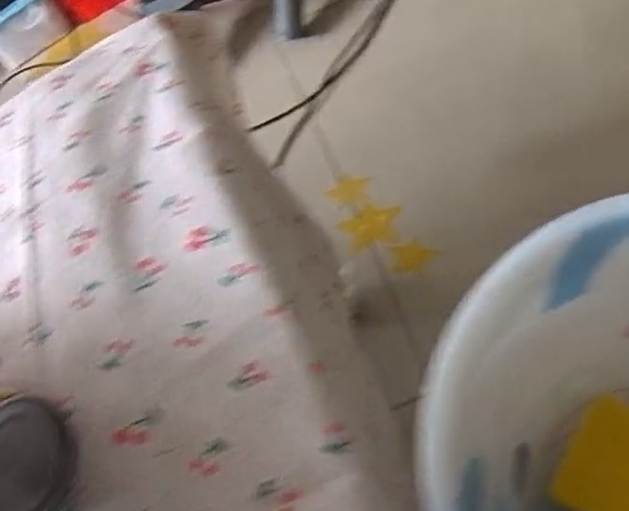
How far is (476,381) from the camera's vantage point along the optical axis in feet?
0.760

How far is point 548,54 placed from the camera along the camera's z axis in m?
0.716

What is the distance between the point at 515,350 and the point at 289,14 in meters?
0.681

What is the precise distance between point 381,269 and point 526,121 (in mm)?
237

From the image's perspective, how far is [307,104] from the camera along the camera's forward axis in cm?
77.3

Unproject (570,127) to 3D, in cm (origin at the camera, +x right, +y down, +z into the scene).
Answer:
(26.8, -14.8, 64.1)

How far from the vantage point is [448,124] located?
0.691 metres

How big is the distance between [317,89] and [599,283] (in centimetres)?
58.8

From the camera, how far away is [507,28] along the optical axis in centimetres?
76.0

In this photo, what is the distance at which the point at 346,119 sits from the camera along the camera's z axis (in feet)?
2.434

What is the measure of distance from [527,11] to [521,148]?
10.13 inches

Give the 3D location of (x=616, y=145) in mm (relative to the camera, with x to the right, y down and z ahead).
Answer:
(309, -128, 612)

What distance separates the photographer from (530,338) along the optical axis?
0.818ft

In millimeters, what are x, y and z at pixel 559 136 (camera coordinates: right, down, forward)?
(254, -136, 638)

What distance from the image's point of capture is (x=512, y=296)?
233mm

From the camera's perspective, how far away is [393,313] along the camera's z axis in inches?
22.76

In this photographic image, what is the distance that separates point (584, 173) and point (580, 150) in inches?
1.30
